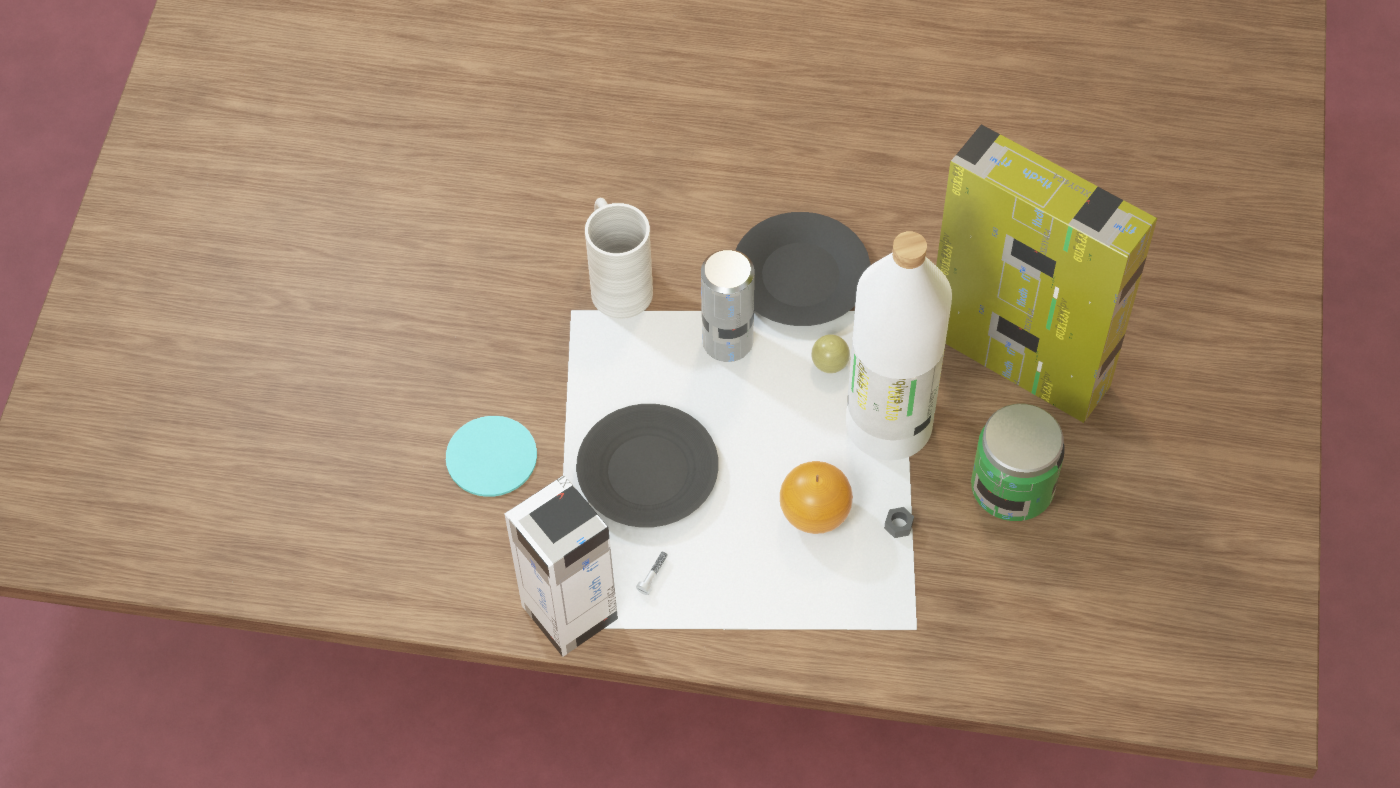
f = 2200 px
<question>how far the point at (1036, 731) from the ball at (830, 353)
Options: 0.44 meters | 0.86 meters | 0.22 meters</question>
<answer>0.44 meters</answer>
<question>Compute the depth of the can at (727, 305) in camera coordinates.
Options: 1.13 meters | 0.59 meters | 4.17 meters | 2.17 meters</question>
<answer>2.17 meters</answer>
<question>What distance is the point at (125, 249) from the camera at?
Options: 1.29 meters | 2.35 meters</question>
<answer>2.35 meters</answer>
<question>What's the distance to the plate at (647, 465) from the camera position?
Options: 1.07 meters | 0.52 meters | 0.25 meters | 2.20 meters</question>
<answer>2.20 meters</answer>
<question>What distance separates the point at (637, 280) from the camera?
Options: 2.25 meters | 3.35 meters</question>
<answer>2.25 meters</answer>
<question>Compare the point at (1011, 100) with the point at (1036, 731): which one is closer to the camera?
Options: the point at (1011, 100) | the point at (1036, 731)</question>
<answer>the point at (1036, 731)</answer>
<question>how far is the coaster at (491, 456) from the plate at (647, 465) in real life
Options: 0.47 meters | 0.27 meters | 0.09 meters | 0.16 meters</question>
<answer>0.16 meters</answer>
